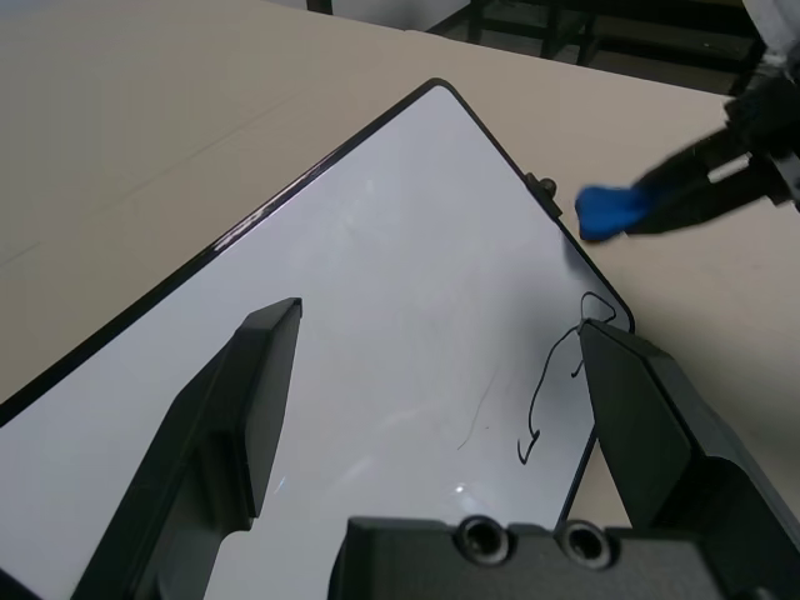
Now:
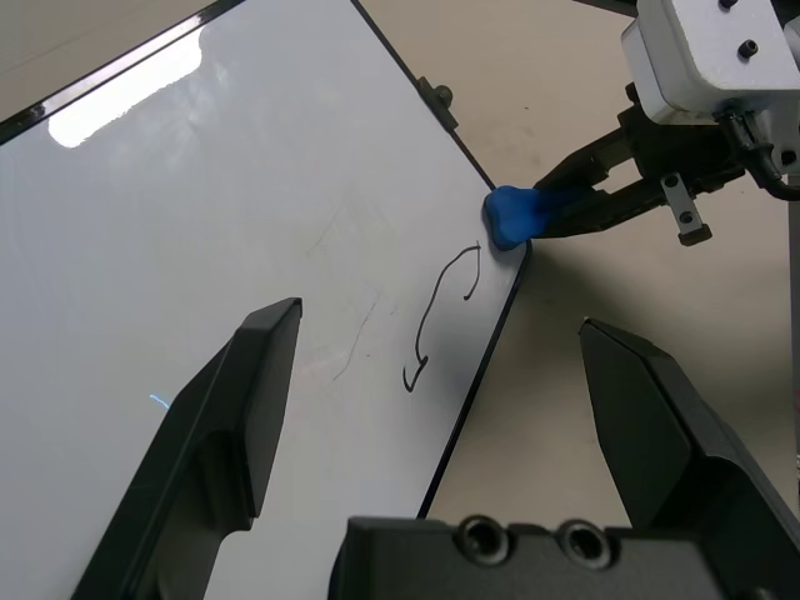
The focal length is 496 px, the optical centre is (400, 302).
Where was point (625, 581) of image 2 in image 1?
on the gripper
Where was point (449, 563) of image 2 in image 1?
on the gripper
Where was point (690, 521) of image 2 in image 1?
on the gripper
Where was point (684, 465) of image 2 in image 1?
on the gripper
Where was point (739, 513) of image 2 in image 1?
on the gripper
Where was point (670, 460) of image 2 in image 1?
on the gripper
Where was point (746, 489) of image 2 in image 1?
on the gripper
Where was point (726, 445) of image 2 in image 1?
on the gripper
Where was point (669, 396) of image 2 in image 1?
on the gripper
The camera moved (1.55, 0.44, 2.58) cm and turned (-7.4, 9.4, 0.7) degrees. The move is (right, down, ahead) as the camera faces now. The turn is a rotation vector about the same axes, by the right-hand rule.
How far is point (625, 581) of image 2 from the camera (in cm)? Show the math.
Same point in image 1: it moves with the camera, so can't triangulate
Depth ≈ 5.6 cm
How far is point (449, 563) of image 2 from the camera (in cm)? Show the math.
Same point in image 1: it moves with the camera, so can't triangulate
Depth ≈ 5.7 cm
